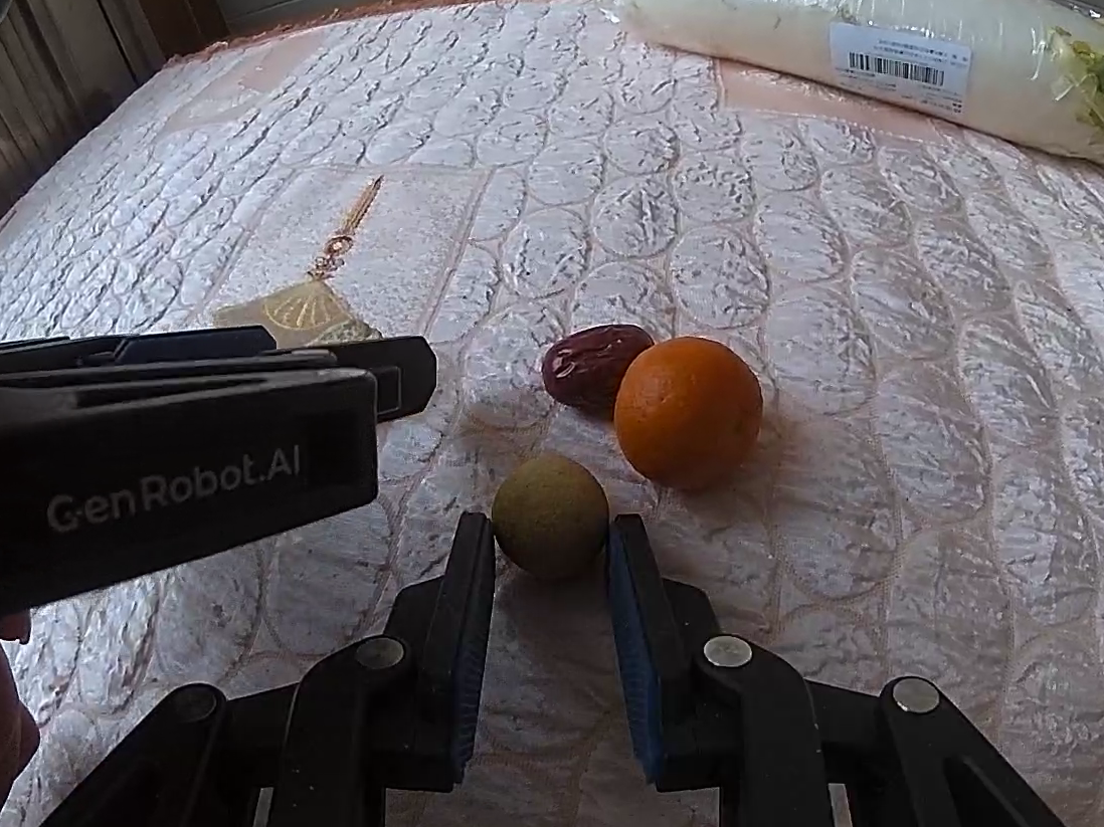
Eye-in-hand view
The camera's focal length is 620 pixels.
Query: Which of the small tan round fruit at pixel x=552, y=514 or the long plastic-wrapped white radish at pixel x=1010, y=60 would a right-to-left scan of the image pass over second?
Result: the small tan round fruit
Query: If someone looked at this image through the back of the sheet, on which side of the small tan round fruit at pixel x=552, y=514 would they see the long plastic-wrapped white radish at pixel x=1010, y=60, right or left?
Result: left
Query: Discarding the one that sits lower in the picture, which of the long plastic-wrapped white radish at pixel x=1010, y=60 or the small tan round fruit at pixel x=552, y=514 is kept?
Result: the long plastic-wrapped white radish
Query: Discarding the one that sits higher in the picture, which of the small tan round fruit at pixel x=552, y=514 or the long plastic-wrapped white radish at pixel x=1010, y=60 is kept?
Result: the small tan round fruit
